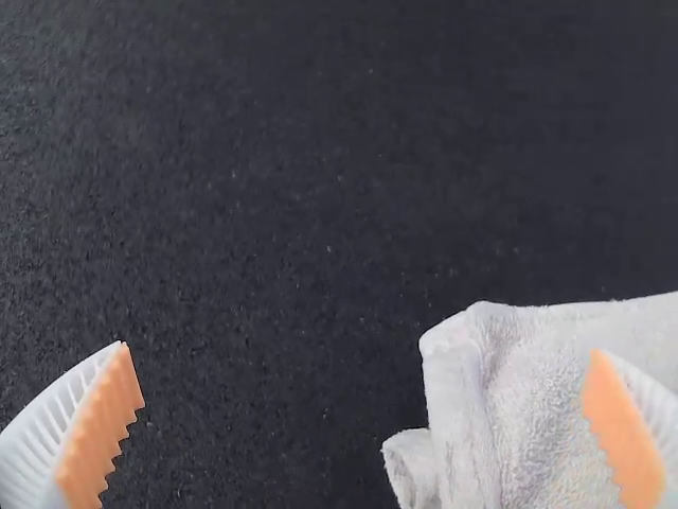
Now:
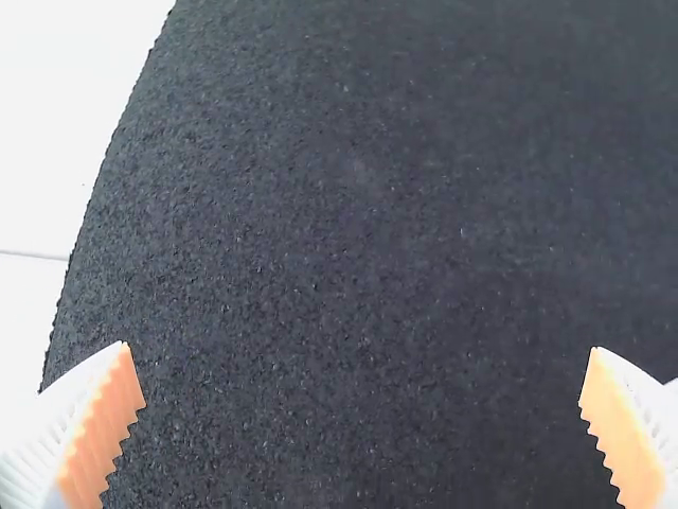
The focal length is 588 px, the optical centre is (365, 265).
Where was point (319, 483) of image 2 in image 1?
hidden
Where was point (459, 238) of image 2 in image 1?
[230, 181]
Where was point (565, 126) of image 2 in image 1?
[365, 40]
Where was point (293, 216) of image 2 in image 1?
[69, 188]
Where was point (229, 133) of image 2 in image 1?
[20, 116]
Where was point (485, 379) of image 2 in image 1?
[261, 334]
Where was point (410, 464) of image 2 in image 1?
[187, 436]
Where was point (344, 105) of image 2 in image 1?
[124, 64]
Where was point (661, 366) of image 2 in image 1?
[491, 299]
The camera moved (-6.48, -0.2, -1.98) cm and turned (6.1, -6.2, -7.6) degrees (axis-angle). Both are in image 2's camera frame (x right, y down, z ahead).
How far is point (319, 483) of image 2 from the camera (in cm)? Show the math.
Match in image 1: hidden, so can't triangulate
Depth: about 19.5 cm
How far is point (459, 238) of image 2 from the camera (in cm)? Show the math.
Match in image 1: (230, 181)
Lens distortion: small
With the camera's turn undone = (230, 181) rotated by (-6.1, 6.2, 7.6) degrees = (304, 233)
Disparity in x = 304 - 459 = -155 px
Pixels from centre = 304 - 365 = -61 px
Depth = (focal length * move right - pixels from centre * move ahead) / disparity = (588 * (-6.48) - (-61) * (-1.98)) / (-155) = (-3810.24 - 120.78) / (-155) = -3931.02 / (-155) = 25.4 cm
